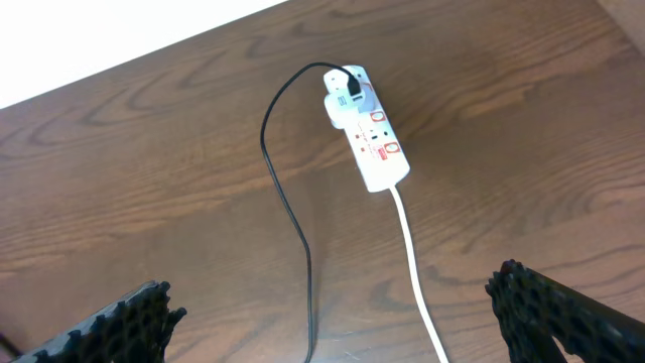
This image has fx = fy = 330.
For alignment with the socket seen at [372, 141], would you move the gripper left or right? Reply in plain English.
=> From what I can see, right.
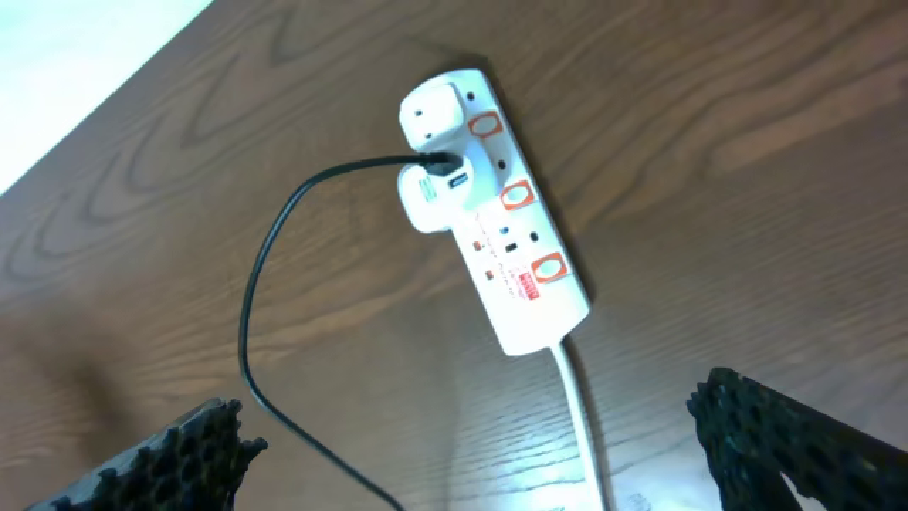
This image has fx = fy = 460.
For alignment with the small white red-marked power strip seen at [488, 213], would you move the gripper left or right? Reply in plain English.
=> From what I can see, right.
